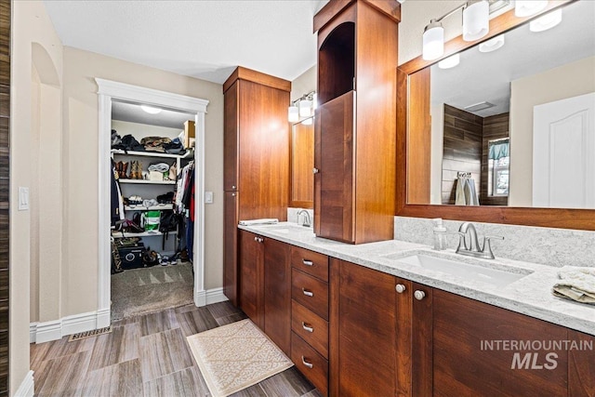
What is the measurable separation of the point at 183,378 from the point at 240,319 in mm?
841

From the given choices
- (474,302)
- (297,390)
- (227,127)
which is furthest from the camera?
(227,127)

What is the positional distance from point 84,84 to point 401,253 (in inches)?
113

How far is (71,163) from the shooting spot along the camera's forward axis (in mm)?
2252

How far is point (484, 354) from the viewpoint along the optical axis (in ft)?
2.64

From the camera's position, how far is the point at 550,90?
1163 millimetres

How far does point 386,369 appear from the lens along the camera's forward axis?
3.60ft

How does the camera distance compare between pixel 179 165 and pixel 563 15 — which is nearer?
pixel 563 15

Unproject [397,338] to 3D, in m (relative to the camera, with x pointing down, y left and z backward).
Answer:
(0.56, -0.40, -1.05)

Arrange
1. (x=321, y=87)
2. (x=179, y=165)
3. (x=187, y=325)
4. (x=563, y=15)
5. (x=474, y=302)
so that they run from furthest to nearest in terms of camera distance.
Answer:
(x=179, y=165), (x=187, y=325), (x=321, y=87), (x=563, y=15), (x=474, y=302)

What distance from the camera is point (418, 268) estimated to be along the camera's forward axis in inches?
42.1

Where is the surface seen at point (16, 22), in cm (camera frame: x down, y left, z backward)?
(-89, 142, -134)

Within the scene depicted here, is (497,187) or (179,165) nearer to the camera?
(497,187)

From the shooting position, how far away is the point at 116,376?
5.62ft

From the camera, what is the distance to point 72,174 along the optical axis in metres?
2.26

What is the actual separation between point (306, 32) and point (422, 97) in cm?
105

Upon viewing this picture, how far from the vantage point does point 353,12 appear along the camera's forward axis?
5.21 ft

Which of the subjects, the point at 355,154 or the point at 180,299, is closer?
the point at 355,154

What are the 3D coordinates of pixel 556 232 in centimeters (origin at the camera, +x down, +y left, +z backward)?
(14, -108, -111)

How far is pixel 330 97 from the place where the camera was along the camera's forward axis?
1893 millimetres

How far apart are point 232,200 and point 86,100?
1515 millimetres

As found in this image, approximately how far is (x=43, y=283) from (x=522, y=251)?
3.23m

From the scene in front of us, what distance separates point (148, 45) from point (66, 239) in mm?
1773
